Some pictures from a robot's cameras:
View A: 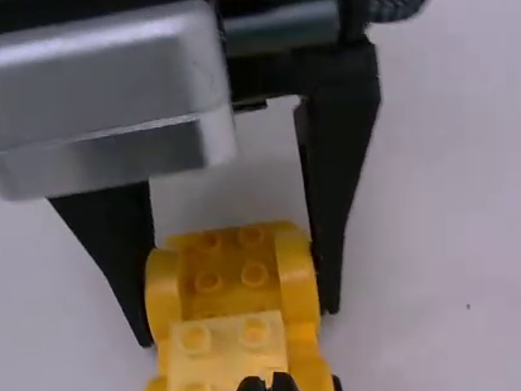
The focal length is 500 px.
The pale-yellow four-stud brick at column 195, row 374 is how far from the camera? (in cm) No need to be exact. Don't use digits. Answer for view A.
Thirteen centimetres

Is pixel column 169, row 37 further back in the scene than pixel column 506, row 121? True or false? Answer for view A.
False

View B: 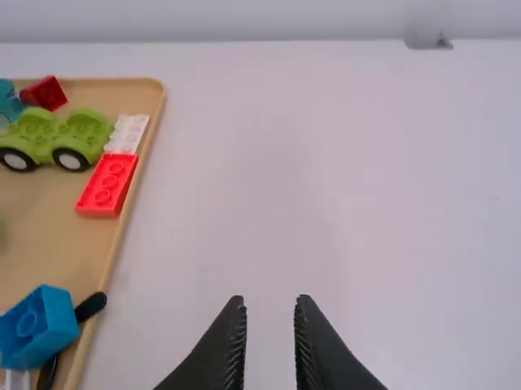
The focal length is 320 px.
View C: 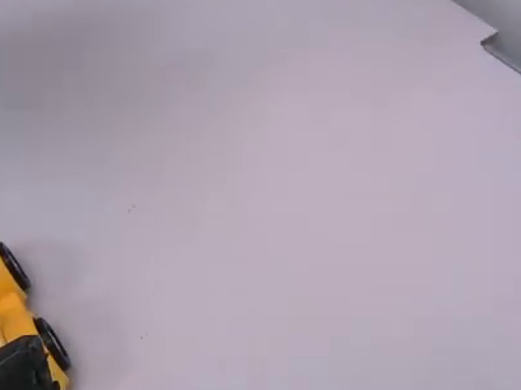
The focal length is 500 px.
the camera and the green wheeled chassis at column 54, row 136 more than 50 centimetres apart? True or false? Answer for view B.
False

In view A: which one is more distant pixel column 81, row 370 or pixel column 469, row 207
Pixel column 469, row 207

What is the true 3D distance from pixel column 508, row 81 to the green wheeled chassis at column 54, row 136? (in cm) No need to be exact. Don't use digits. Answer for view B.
Fifty-two centimetres

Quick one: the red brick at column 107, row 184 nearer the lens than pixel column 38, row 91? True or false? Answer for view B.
True

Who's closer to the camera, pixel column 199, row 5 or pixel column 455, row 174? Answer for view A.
Pixel column 199, row 5

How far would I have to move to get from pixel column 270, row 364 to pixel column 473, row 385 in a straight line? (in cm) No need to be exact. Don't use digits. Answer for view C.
Ten centimetres

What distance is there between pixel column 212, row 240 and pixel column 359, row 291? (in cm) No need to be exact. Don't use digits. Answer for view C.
Eight centimetres

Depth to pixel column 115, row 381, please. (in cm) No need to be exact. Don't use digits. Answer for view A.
Seventeen centimetres

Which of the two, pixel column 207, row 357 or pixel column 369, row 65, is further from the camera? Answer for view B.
Pixel column 369, row 65

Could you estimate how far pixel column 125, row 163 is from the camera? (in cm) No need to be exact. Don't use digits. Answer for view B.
Twenty-eight centimetres

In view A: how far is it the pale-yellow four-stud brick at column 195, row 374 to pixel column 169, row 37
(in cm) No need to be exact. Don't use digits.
Nine centimetres

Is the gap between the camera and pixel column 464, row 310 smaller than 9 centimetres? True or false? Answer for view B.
False

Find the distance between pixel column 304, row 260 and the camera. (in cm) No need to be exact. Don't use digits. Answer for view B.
Twenty-four centimetres

